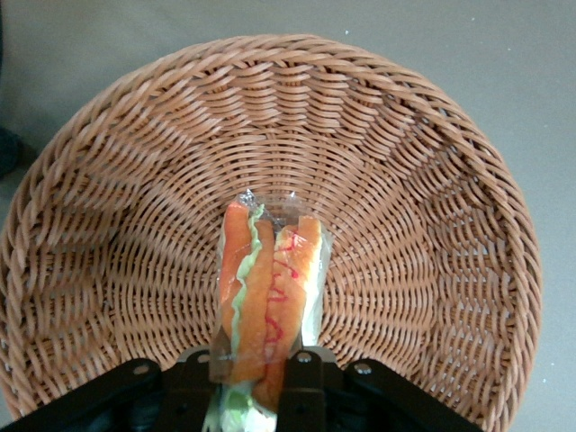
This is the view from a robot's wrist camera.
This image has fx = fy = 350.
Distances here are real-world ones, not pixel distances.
Let me check the distance from the spot at column 432, row 364 to the spot at column 275, row 317.
Answer: 15.4 cm.
Let me check the distance from the spot at column 170, row 350 to the spot at column 118, row 282.
Answer: 5.5 cm.
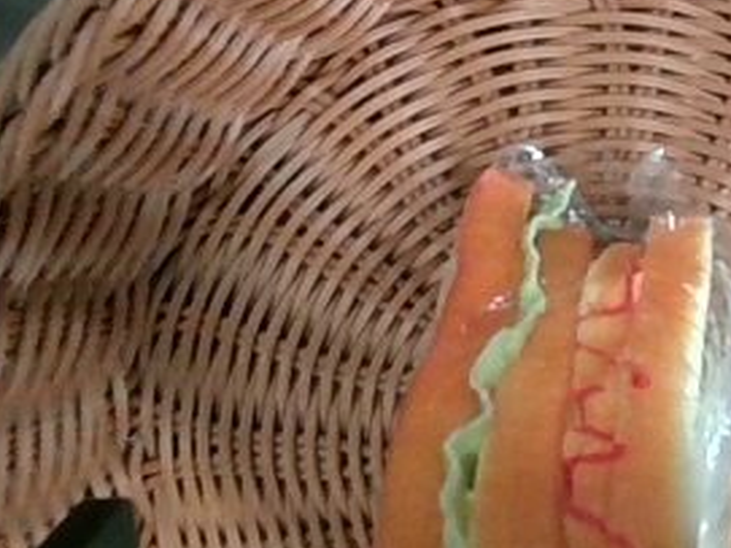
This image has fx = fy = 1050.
Let me check the distance from the spot at column 322, row 41 to the spot at column 408, row 322.
Answer: 6.6 cm.
Let me check the distance from the spot at column 39, row 314 to the spot at column 635, row 87.
Answer: 13.6 cm.
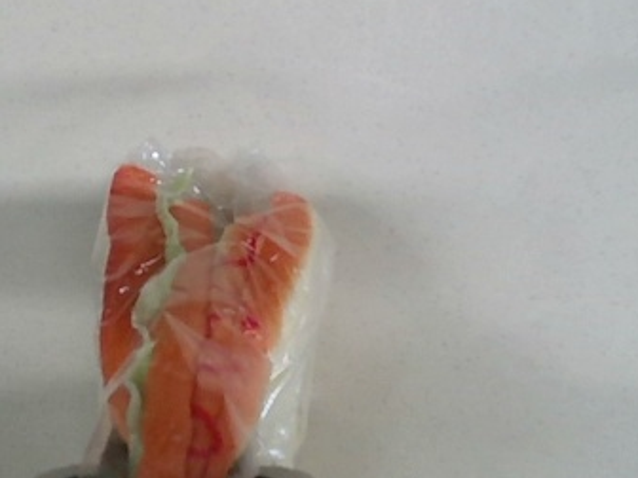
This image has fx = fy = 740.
Let me check the distance from the spot at column 335, row 152 to the spot at column 46, row 406.
Answer: 12.0 cm.
Let me check the distance from the spot at column 281, row 431 to the spot at column 431, row 222.
Answer: 7.3 cm.
